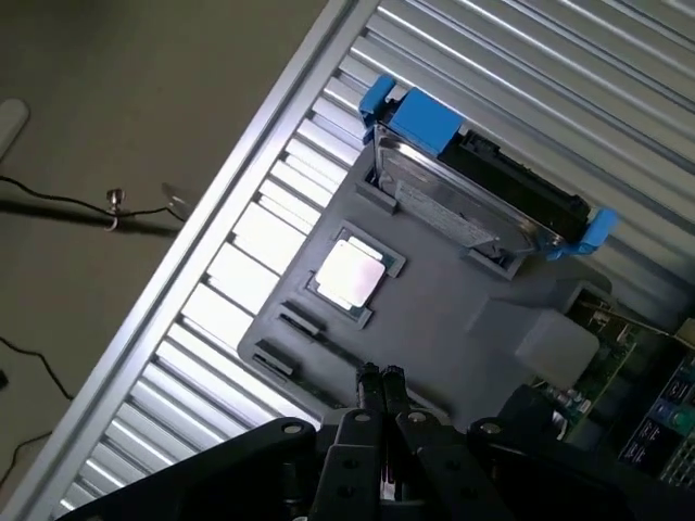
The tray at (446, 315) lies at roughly 0.32 metres from the camera.
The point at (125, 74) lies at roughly 1.25 metres from the camera.
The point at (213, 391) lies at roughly 0.35 metres from the camera.
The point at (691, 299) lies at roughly 0.31 metres from the camera.
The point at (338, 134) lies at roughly 0.35 metres from the camera.
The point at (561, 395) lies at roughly 0.26 metres from the camera.
